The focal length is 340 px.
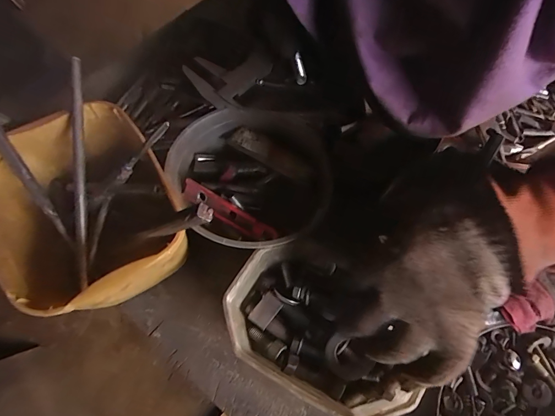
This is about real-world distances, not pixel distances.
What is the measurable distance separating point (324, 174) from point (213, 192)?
11.5cm

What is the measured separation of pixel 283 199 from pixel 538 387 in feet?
1.010

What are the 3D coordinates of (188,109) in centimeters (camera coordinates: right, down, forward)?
(-11.3, -12.8, 47.7)

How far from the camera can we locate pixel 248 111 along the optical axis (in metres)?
0.384

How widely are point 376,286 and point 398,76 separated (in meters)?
0.165

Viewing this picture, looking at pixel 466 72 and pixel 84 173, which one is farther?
pixel 84 173

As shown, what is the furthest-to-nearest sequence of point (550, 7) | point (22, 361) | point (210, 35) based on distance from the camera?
point (22, 361)
point (210, 35)
point (550, 7)

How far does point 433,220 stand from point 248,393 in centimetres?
23.5

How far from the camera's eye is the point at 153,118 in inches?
18.48

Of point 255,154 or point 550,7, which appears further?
point 255,154

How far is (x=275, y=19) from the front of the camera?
1.261 feet

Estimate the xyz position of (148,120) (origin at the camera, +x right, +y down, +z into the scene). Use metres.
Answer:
(-0.160, -0.110, 0.469)

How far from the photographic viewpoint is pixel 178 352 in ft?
1.118

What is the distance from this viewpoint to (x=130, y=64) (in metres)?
0.510

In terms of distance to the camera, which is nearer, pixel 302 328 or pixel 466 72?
pixel 466 72

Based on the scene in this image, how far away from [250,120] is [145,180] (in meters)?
0.130

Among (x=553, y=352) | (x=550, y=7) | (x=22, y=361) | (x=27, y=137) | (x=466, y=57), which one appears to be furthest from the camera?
(x=22, y=361)

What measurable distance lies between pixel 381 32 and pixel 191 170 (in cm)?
24.3

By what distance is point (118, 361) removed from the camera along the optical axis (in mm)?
1007

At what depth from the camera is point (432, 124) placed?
10.41 inches

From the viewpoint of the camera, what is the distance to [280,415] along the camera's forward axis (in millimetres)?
306

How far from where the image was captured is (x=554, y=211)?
0.210 metres

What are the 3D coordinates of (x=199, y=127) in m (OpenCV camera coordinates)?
(-0.082, -0.086, 0.392)
